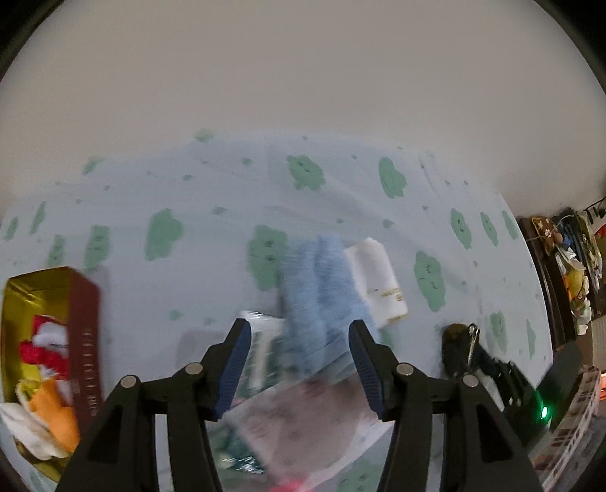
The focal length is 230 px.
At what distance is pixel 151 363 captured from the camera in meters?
0.162

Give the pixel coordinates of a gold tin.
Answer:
(23, 303)

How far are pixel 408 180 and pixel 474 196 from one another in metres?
0.162

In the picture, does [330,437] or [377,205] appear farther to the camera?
[377,205]

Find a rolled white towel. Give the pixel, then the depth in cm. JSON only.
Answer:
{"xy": [379, 284], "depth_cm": 20.0}

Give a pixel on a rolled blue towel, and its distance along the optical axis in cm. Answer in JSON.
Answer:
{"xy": [326, 291], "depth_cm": 15.8}

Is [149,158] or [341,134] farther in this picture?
[341,134]

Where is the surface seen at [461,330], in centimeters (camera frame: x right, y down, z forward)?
(17.6, 7.6, 19.9)

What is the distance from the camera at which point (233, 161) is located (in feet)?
0.860

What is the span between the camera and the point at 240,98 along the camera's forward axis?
0.234 meters

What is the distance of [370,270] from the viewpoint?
20.5 cm

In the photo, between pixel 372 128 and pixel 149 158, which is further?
pixel 372 128

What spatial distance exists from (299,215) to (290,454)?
0.217 meters

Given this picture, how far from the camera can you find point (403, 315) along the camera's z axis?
191mm

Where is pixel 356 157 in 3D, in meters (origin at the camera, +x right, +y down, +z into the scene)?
(0.080, -0.142, 0.293)

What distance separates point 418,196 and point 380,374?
28.4 centimetres

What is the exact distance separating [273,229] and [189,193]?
0.357ft

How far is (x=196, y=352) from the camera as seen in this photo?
17.4cm

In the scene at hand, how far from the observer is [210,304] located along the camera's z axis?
0.194 metres

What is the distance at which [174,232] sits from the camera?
8.56 inches
